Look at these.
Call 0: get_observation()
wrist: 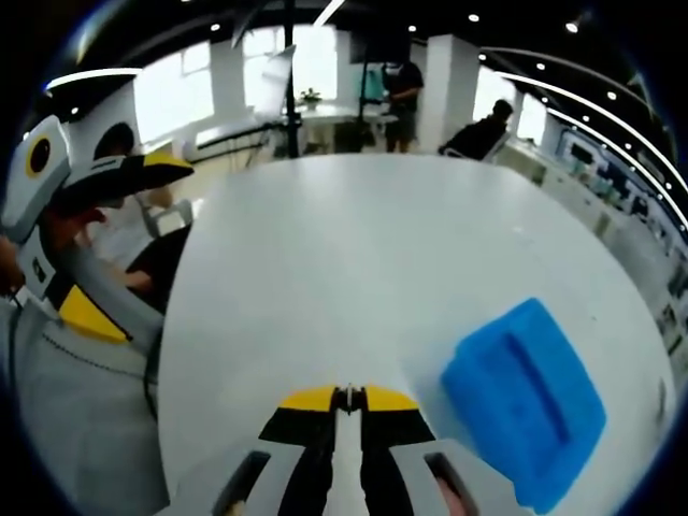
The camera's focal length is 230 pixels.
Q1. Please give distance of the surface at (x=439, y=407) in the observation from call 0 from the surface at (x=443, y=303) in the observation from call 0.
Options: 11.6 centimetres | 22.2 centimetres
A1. 11.6 centimetres

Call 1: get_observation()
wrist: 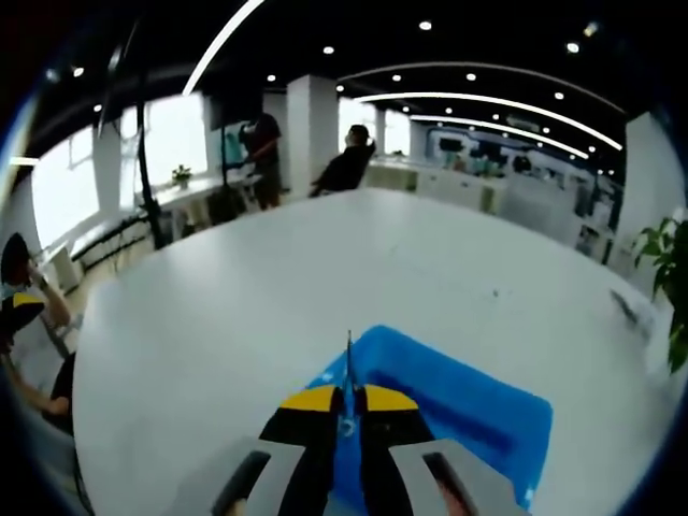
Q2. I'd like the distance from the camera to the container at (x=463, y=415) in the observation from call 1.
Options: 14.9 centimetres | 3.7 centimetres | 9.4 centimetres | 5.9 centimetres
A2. 14.9 centimetres

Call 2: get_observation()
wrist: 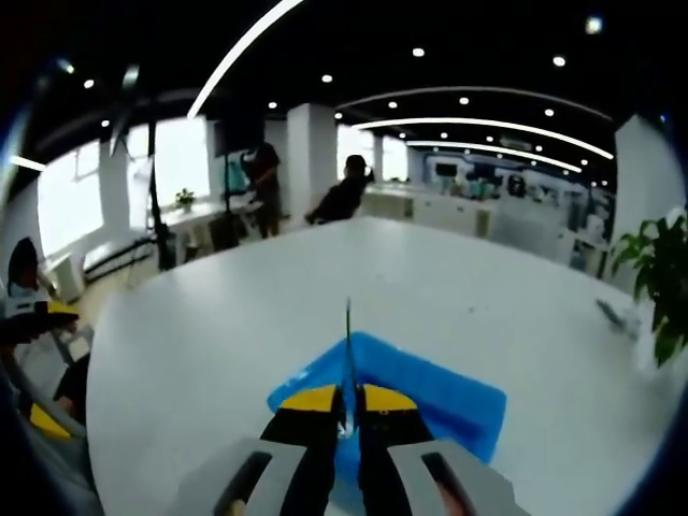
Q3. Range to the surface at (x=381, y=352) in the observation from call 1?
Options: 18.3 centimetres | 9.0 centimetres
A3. 18.3 centimetres

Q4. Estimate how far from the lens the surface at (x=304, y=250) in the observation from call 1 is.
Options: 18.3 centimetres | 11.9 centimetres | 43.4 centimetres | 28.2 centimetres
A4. 43.4 centimetres

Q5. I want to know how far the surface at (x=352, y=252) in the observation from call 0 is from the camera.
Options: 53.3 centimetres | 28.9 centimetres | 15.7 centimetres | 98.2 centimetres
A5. 28.9 centimetres

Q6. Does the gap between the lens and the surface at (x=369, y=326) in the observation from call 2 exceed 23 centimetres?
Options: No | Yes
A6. Yes

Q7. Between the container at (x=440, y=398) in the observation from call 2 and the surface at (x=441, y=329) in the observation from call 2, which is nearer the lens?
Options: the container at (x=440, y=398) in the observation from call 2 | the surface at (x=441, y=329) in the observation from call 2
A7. the container at (x=440, y=398) in the observation from call 2

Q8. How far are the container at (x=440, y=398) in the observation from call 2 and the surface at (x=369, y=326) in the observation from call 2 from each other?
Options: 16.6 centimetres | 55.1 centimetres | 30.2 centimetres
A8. 16.6 centimetres

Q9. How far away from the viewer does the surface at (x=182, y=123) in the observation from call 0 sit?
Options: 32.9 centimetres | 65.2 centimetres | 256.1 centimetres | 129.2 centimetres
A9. 256.1 centimetres

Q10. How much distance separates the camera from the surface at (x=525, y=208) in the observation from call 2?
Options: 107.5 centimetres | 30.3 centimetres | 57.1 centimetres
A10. 107.5 centimetres

